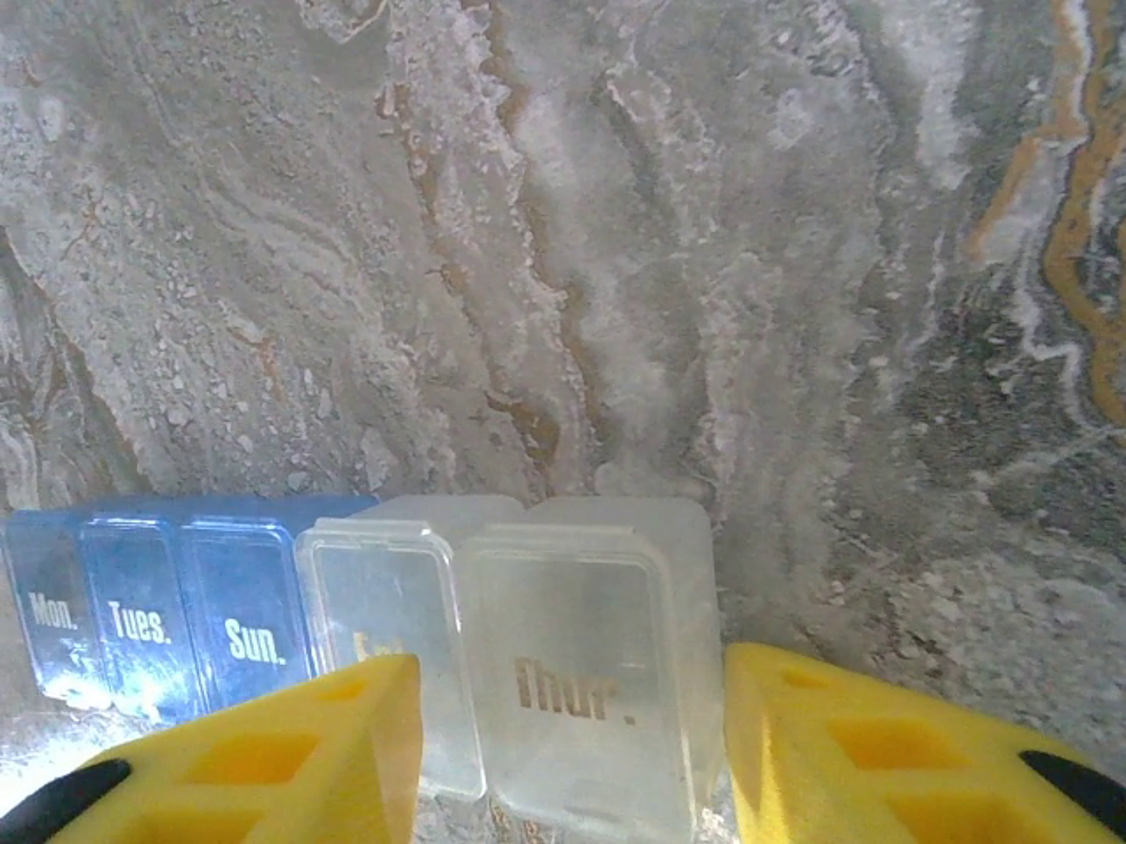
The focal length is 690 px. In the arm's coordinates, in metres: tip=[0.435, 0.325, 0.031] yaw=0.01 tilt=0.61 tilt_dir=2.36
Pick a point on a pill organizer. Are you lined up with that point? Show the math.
Pill organizer: at (377, 567)
Where the gripper would land if lowered straight down: (573, 682)
Error right in the image ≈ -0.023 m
Error up in the image ≈ 0.016 m
Image right, in the arm's axes = (cos(yaw), sin(yaw)) = (cos(0.01), sin(0.01)) = (1.000, 0.010)
Image up, in the arm's axes = (-sin(yaw), cos(yaw)) = (-0.010, 1.000)
Move = error right × image right + error up × image up = -0.023 × (1.000, 0.010) + 0.016 × (-0.010, 1.000) = (-0.023, 0.016) m
Target = tip + move = (0.435, 0.325) + (-0.023, 0.016) = (0.412, 0.341) m
Distance to move = √((-0.023)² + 0.016²) = 0.028 m
Lined up (within 0.02 m)? 0.028 ≥ 0.02, so no
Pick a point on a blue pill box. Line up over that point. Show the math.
Blue pill box: at (41, 537)
Where the gripper would land if lowered straight down: (573, 682)
Error right in the image ≈ -0.103 m
Error up in the image ≈ 0.015 m
Image right, in the arm's axes = (cos(yaw), sin(yaw)) = (cos(0.01), sin(0.01)) = (1.000, 0.010)
Image up, in the arm's axes = (-sin(yaw), cos(yaw)) = (-0.010, 1.000)
Move = error right × image right + error up × image up = -0.103 × (1.000, 0.010) + 0.015 × (-0.010, 1.000) = (-0.103, 0.014) m
Target = tip + move = (0.435, 0.325) + (-0.103, 0.014) = (0.332, 0.339) m
Distance to move = √((-0.103)² + 0.014²) = 0.104 m
Lined up before the move (within 0.02 m)? 0.104 ≥ 0.02, so no
